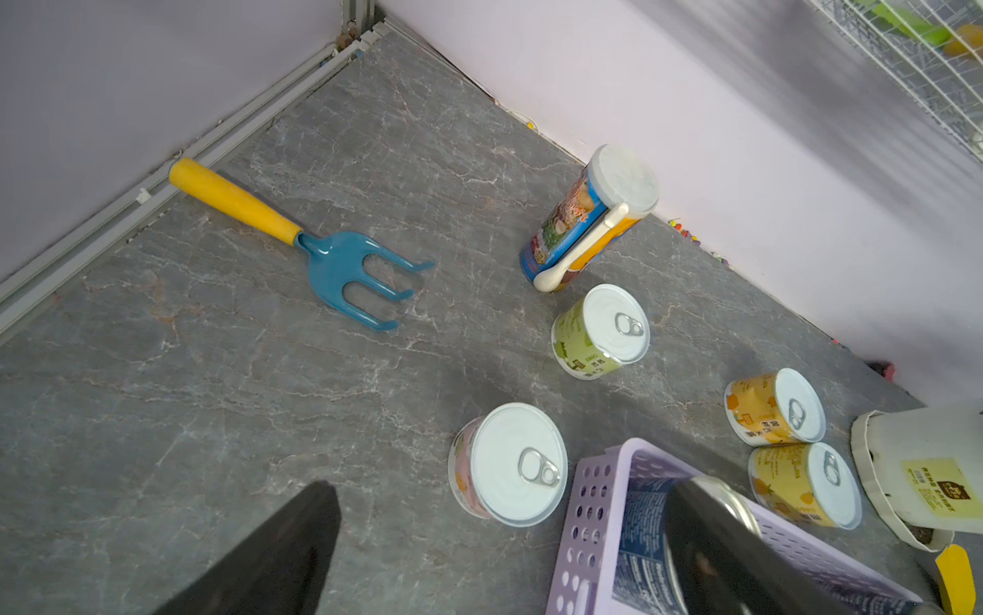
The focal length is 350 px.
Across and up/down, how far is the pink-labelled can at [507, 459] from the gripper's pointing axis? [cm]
0.8cm to the right, 11.5cm down
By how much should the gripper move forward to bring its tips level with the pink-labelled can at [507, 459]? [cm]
10.9cm
